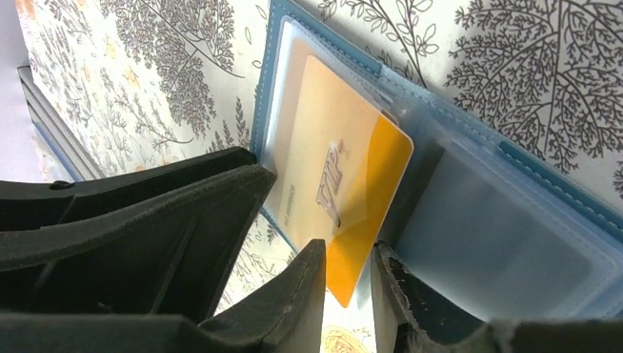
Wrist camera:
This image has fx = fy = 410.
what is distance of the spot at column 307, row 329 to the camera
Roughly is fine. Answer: Roughly 94 mm.
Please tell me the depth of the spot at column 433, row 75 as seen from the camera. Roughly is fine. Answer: Roughly 122 mm.
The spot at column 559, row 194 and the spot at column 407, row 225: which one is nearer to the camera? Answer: The spot at column 559, row 194.
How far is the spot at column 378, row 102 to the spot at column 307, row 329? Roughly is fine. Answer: Roughly 71 mm.
